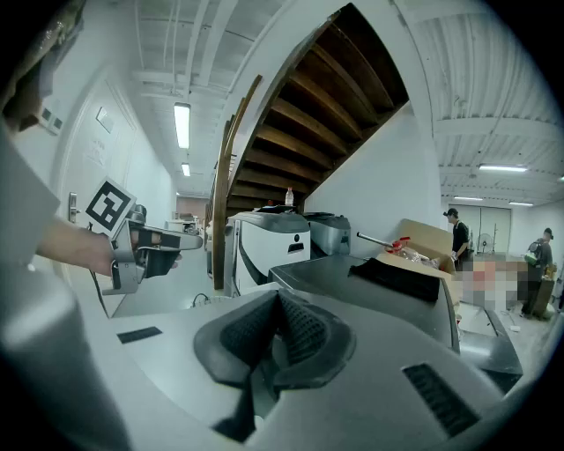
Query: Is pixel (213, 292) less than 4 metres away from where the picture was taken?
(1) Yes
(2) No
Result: (1)
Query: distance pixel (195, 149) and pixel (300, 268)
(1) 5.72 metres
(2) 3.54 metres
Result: (2)
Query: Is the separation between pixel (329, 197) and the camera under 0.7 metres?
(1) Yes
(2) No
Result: (2)
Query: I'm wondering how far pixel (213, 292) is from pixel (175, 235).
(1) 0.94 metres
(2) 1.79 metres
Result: (2)
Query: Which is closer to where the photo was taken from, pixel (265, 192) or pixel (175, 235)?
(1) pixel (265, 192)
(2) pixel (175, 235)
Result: (2)
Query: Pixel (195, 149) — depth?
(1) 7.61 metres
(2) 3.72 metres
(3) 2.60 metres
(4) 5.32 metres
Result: (3)
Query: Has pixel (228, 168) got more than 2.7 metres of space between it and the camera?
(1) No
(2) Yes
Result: (1)
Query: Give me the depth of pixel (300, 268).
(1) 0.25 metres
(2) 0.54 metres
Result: (2)
